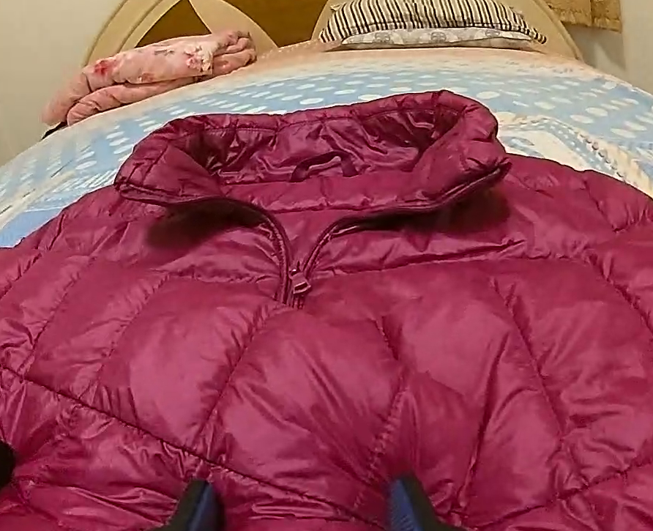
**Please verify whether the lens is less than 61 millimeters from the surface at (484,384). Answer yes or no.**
no

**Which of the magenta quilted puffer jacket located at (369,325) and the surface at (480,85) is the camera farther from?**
the surface at (480,85)

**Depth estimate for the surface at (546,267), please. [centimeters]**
16.3 centimeters

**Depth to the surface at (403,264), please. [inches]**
7.5 inches

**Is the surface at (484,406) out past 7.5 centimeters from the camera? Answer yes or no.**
yes

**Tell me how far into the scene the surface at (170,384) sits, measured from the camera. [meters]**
0.124 meters

